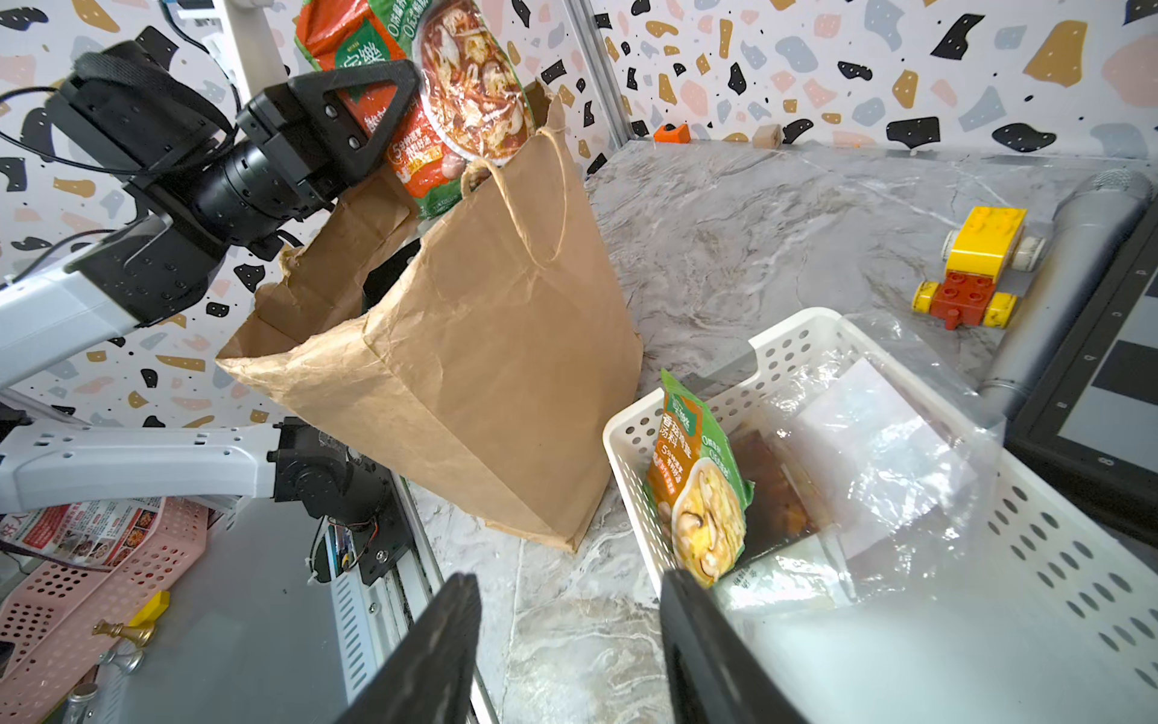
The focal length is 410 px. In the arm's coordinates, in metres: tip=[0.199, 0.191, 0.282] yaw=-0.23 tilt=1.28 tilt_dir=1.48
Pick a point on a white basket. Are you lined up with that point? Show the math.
White basket: pixel (1019, 639)
Where the gripper would land if lowered vertically: (745, 720)
Gap right in the image ≈ 0.161 m
Gap up in the image ≈ 0.028 m
Image right, in the arm's axes = (cos(yaw), sin(yaw)) = (cos(-0.23), sin(-0.23)) = (0.974, -0.228)
Image up, in the arm's axes = (-sin(yaw), cos(yaw)) = (0.228, 0.974)
Move = gap right * image right + gap up * image up = 0.161 * (0.974, -0.228) + 0.028 * (0.228, 0.974) = (0.163, -0.009) m
Target = tip + move = (0.199, 0.191) + (0.163, -0.009) = (0.362, 0.182) m
Distance to move = sqrt(0.163^2 + (-0.009)^2) = 0.163 m
Lined up (within 0.02 m)? 0.163 >= 0.02, so no
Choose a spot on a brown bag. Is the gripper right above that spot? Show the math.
Brown bag: pixel (476, 381)
Where the gripper would land if lowered vertically: (745, 720)
Gap right in the image ≈ -0.096 m
Gap up in the image ≈ 0.145 m
Image right, in the arm's axes = (cos(yaw), sin(yaw)) = (cos(-0.23), sin(-0.23)) = (0.974, -0.228)
Image up, in the arm's axes = (-sin(yaw), cos(yaw)) = (0.228, 0.974)
Move = gap right * image right + gap up * image up = -0.096 * (0.974, -0.228) + 0.145 * (0.228, 0.974) = (-0.060, 0.163) m
Target = tip + move = (0.199, 0.191) + (-0.060, 0.163) = (0.139, 0.354) m
Distance to move = sqrt((-0.060)^2 + 0.163^2) = 0.174 m
Lined up (within 0.02 m)? 0.174 >= 0.02, so no
